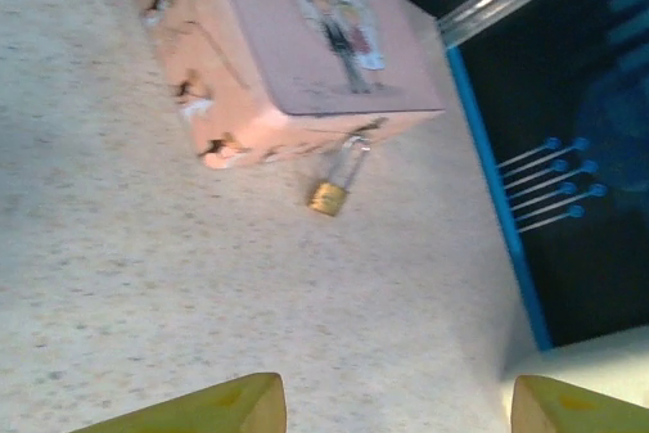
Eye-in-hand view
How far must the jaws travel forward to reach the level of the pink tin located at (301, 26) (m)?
0.311 meters
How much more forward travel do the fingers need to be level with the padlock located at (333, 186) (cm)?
32.0 centimeters
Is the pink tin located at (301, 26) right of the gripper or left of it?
Left
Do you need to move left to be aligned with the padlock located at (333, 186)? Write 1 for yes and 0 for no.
1
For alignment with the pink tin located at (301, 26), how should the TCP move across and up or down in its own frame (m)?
0.071 meters to the left, then 0.033 meters up
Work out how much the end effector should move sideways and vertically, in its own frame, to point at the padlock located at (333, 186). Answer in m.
0.055 meters to the left, then 0.096 meters down
